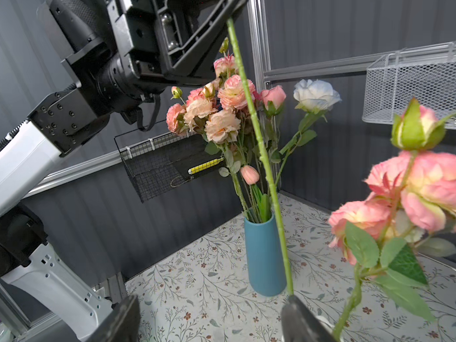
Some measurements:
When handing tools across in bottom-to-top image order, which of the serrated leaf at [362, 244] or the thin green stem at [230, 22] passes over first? The serrated leaf
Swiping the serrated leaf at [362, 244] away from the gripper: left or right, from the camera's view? Right
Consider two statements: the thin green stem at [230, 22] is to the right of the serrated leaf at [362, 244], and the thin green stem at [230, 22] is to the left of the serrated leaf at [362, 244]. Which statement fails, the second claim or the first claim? The first claim
